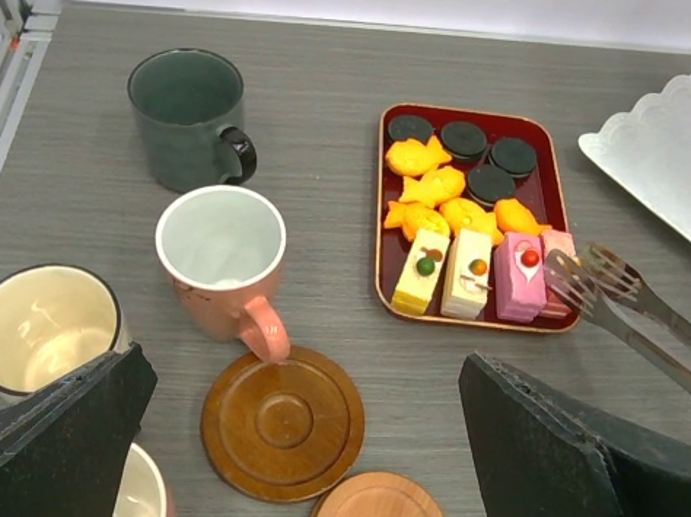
(1) If a robot used the cream mug @ (47, 319)'s position as its estimate of where the dark green mug @ (187, 92) is, which way would that estimate be off in the image, left or right?
Solution: Left
(2) If the pink mug @ (222, 232) rolls and bumps the cream mug @ (47, 319), does the cream mug @ (47, 319) get pushed right or left as the camera sees it?
Solution: Left
(3) If your eyes travel up the frame, which of the cream mug @ (47, 319) or the dark green mug @ (187, 92) is the final one they meet?
Solution: The dark green mug
